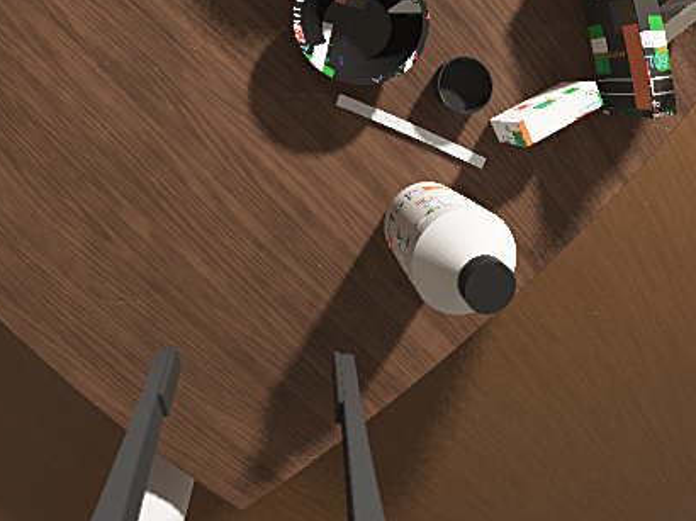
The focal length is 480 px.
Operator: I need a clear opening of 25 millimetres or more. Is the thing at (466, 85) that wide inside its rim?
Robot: Yep.
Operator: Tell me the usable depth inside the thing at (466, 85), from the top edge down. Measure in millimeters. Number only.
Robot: 16
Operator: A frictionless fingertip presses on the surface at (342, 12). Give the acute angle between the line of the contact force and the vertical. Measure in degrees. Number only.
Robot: 0
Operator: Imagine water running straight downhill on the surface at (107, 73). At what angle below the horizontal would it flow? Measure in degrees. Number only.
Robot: 0
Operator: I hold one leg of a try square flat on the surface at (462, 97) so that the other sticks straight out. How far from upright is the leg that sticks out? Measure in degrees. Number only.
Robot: 0
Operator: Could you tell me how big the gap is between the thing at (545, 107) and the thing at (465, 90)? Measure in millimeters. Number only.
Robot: 15
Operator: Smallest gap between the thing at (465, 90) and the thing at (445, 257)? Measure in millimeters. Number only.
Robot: 57
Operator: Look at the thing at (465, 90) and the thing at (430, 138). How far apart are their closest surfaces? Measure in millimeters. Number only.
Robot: 22
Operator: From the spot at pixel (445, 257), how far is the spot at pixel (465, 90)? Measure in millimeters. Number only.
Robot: 155
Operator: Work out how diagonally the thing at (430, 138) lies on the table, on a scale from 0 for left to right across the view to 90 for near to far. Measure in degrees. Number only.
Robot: 23
